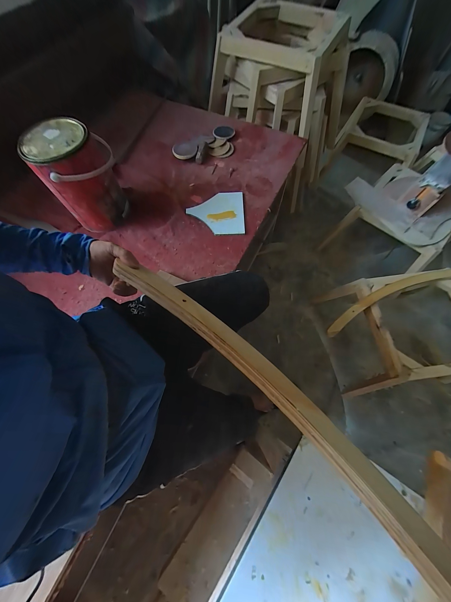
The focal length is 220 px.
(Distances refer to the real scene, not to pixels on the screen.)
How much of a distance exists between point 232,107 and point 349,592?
1656 millimetres

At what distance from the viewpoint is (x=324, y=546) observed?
0.374 m

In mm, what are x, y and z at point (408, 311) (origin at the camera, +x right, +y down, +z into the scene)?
(1260, 73, 1491)

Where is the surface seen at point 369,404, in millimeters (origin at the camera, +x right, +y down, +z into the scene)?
(763, 547, 1146)

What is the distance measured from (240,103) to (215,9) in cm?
29.4

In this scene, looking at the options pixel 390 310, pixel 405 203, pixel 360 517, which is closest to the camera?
pixel 360 517

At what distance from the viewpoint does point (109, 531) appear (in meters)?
0.790

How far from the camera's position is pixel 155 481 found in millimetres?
404

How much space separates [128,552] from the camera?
94.3 centimetres

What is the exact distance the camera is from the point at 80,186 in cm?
57.3

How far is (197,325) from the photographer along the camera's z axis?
0.372 meters

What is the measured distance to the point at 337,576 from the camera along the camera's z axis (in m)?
0.362

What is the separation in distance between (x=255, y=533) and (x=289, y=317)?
1097 millimetres

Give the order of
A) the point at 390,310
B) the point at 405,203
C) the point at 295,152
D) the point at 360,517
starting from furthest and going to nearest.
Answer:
1. the point at 390,310
2. the point at 405,203
3. the point at 295,152
4. the point at 360,517

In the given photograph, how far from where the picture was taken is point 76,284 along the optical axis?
0.645 meters

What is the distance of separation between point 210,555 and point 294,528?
1.780 feet

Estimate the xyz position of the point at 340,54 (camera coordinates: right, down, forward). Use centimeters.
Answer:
(64.0, -137.8, 121.0)

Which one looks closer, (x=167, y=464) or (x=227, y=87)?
(x=167, y=464)

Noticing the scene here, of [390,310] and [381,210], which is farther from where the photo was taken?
[390,310]

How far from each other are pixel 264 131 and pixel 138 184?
0.568 m

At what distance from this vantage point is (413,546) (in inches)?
9.32

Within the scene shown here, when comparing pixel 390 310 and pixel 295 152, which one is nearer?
pixel 295 152

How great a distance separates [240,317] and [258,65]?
1092mm
